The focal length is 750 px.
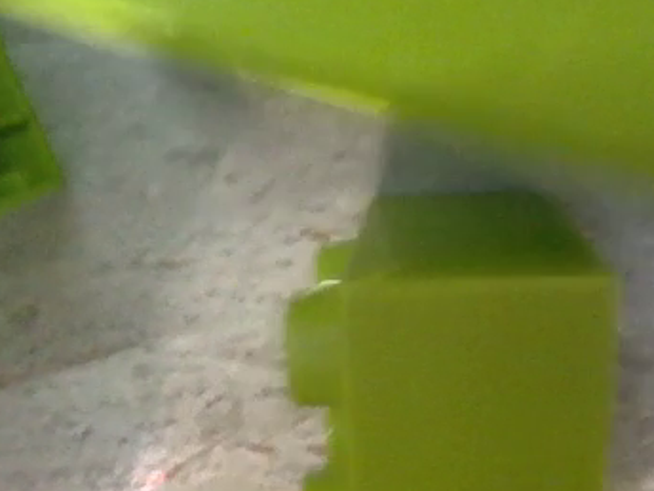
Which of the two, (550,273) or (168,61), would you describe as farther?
(168,61)

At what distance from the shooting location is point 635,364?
8.3cm

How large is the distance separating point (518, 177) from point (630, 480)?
0.041m

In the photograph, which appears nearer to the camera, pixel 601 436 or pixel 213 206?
pixel 601 436

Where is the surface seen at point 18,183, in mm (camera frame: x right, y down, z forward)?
(-28, -5, 72)

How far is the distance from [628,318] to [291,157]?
4.2cm

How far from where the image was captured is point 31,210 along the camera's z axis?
3.24 inches

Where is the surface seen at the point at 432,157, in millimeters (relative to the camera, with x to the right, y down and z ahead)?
(11, -9, 79)

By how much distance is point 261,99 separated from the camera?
0.256 ft

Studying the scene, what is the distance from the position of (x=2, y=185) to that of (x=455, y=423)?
46mm

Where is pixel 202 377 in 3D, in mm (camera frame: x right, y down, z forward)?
(-14, 15, 86)

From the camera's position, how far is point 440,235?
0.064 meters

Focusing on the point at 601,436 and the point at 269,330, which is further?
the point at 269,330

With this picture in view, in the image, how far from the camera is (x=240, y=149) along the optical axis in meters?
0.079

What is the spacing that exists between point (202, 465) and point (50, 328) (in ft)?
0.075

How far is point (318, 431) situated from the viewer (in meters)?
0.087

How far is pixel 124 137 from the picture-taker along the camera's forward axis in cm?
8.0

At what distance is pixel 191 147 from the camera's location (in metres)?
0.080

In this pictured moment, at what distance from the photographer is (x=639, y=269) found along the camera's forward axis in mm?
80
